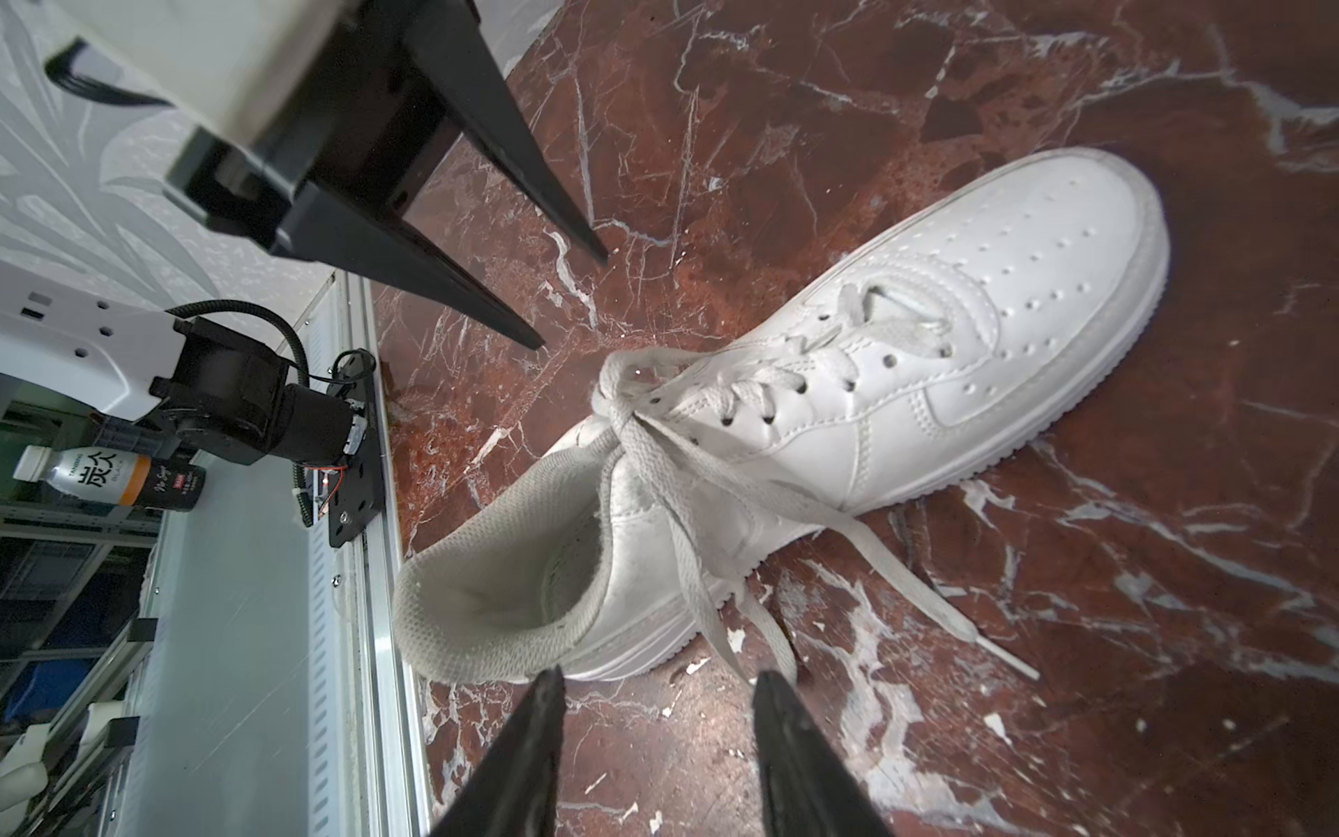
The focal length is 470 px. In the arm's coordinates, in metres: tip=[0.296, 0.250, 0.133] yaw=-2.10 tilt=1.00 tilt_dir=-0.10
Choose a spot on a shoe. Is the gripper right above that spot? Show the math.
Shoe: pixel (973, 321)
Spot straight below the gripper: (814, 662)
Error right in the picture ≈ 0.075 m
Error up in the picture ≈ 0.087 m
Picture right, in the arm's axes = (cos(yaw), sin(yaw)) = (cos(-2.10), sin(-2.10)) = (-0.505, -0.863)
Picture up, in the arm's axes = (-sin(yaw), cos(yaw)) = (0.863, -0.505)
Move = error right × picture right + error up × picture up = 0.075 × (-0.505, -0.863) + 0.087 × (0.863, -0.505) = (0.037, -0.109) m
New position = tip + move = (0.296, 0.250) + (0.037, -0.109) = (0.333, 0.141) m
Distance to move = √(0.037² + (-0.109)²) = 0.115 m
Lined up (within 0.02 m)? 0.115 ≥ 0.02, so no
